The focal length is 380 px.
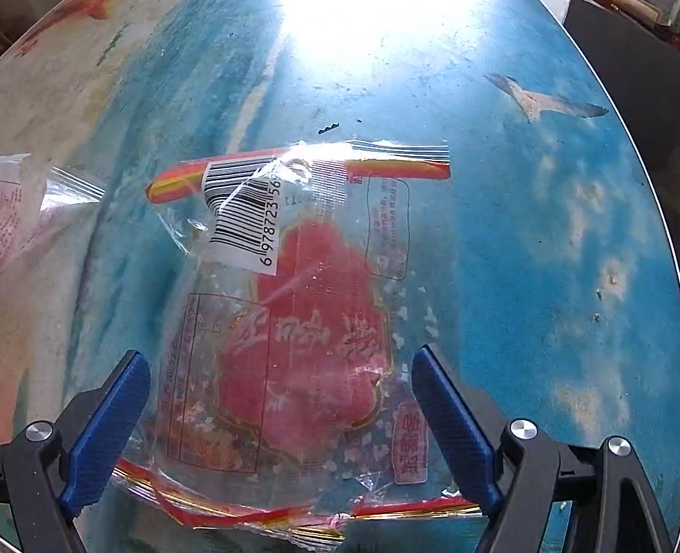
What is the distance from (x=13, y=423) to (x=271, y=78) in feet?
0.76

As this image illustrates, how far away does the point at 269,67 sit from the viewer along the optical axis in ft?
0.69

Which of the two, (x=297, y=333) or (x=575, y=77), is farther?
(x=575, y=77)

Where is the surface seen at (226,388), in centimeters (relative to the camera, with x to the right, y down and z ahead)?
(-4.0, 4.1, 13.0)

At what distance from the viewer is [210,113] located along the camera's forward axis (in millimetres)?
189

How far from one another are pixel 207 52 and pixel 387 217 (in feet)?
0.57

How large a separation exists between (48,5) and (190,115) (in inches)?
43.71

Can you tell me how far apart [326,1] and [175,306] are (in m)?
0.27

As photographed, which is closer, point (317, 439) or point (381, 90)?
point (317, 439)

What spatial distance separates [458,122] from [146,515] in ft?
0.78

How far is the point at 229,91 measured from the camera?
197 millimetres

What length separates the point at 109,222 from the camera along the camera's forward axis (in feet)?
0.51

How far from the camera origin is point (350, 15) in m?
0.24

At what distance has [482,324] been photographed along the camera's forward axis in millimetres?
146

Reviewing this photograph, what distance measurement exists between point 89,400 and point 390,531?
106 mm

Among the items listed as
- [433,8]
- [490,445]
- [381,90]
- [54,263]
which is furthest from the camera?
[433,8]

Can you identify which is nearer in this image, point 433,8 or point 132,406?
point 132,406

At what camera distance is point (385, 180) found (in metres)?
0.17

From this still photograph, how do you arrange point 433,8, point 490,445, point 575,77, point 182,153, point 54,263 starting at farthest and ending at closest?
point 433,8, point 575,77, point 182,153, point 54,263, point 490,445

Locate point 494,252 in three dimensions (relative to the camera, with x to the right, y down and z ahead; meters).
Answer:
(0.069, -0.010, 0.160)

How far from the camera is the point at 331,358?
13.7 cm

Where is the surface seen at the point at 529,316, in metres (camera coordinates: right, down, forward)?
(0.082, 0.018, 0.148)

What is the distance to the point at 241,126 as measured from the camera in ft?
0.61
